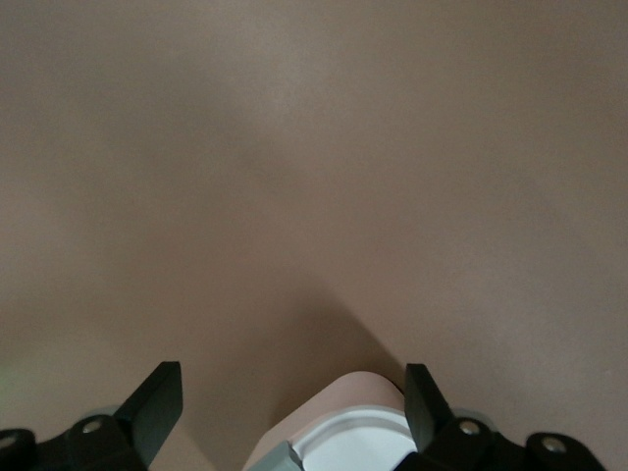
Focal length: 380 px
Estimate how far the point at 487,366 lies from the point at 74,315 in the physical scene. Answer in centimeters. 49.6 centimeters
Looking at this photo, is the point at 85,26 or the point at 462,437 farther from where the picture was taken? the point at 85,26
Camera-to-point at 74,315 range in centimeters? 47.3 centimeters
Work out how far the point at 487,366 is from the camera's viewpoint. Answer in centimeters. 41.2 centimeters
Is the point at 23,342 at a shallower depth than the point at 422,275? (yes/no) no
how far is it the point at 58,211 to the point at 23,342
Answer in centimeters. 18.1 centimeters
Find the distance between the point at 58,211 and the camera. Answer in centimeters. 46.2 centimeters
